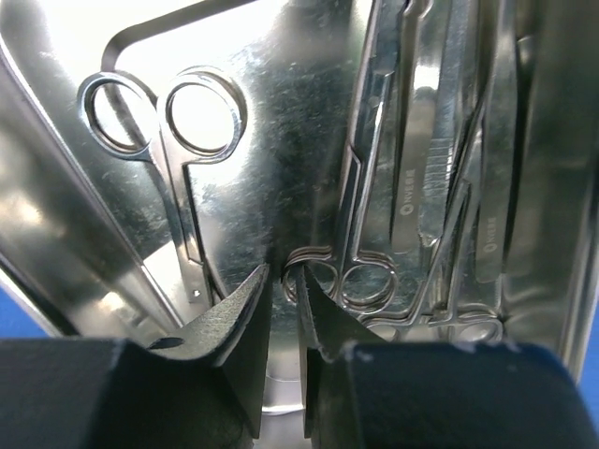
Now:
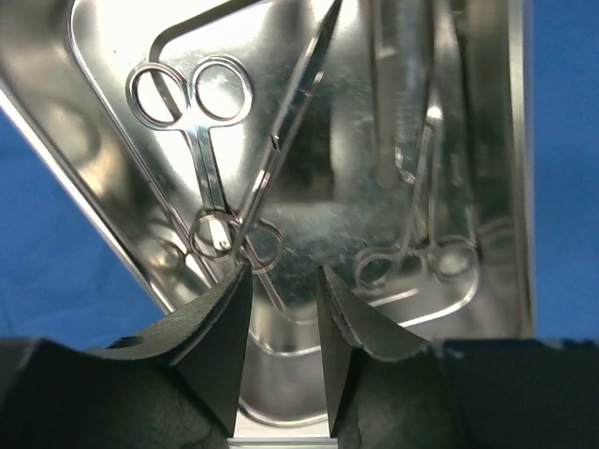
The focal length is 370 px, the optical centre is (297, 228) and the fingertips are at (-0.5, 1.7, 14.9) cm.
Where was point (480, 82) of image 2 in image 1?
[542, 135]
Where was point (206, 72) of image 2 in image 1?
[180, 91]
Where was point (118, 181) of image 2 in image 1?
[51, 219]
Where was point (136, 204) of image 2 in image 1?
[76, 250]
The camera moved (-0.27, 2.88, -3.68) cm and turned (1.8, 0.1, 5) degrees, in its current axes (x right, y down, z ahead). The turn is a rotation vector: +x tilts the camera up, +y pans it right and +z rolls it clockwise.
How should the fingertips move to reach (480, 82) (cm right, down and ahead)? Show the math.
Match in image 1: (542, 135)
Lens distortion: small
With the camera's turn undone = (542, 135) rotated by (-1.8, -0.1, -5) degrees = (531, 127)
Shift in x = 531 - 480 = 51 px
Pixels from centre = 531 - 297 = 234 px
Depth = (focal length * move right - pixels from centre * move ahead) / shift = (370 * (-0.27) - 234 * (-3.68)) / 51 = (-99.9 - (-861.12)) / 51 = 761.22 / 51 = 14.9 cm
Right of the camera ~ 7.5 cm
Down from the camera ~ -6.0 cm
From the fingertips = (right, down, depth) - fingertips = (7.5, -6.0, 14.9) - (-0.5, 1.7, 14.9) = (8.0, -7.7, 0.0) cm
Between the fingers? no
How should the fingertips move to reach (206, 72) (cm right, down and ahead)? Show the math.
Match in image 1: (180, 91)
Lens distortion: small
With the camera's turn undone = (180, 91) rotated by (-1.8, -0.1, -5) degrees = (170, 115)
Shift in y = 115 - 72 = 43 px
Pixels from centre = 115 - 228 = -113 px
Depth = (focal length * move down - pixels from centre * move ahead) / shift = (370 * 2.88 - (-113) * (-3.68)) / 43 = (1065.6 - 415.84) / 43 = 649.76 / 43 = 15.1 cm
Right of the camera = (x - centre x) * depth / focal length = (206 - 297) * 15.1 / 370 = -3.7 cm
Down from the camera = (y - centre y) * depth / focal length = (72 - 228) * 15.1 / 370 = -6.4 cm
From the fingertips = (right, down, depth) - fingertips = (-3.7, -6.4, 15.1) - (-0.5, 1.7, 14.9) = (-3.2, -8.1, 0.2) cm
Between the fingers? no
